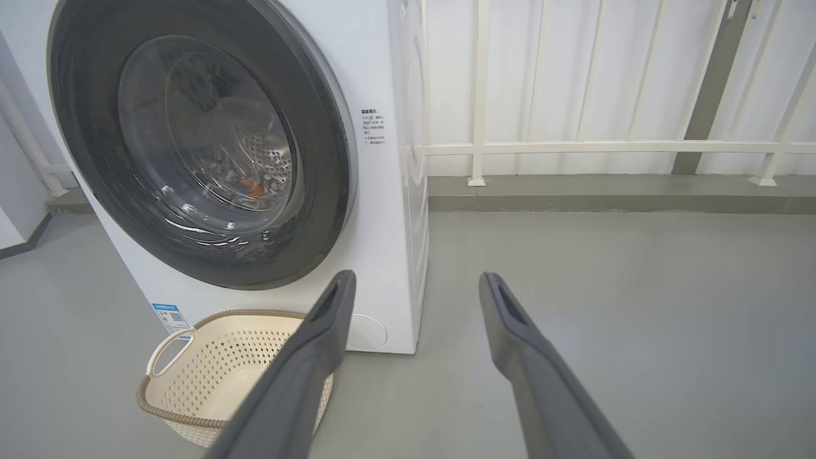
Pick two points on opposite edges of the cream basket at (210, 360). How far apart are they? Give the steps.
Actual span: about 22.6 cm
Opposite edges: (165, 421), (248, 310)
Span in the image = sqrt((248 - 165)^2 + (421 - 310)^2) = 139 px
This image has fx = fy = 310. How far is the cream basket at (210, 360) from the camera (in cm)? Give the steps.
Distance = focal length * actual span / span in the image = 310 * 22.6 / 139 = 50.4 cm
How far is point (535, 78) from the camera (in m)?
1.11
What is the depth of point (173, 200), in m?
0.54
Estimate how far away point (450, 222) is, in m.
1.21
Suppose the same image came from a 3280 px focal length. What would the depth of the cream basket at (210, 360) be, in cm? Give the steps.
Distance = focal length * actual span / span in the image = 3280 * 22.6 / 139 = 533.3 cm
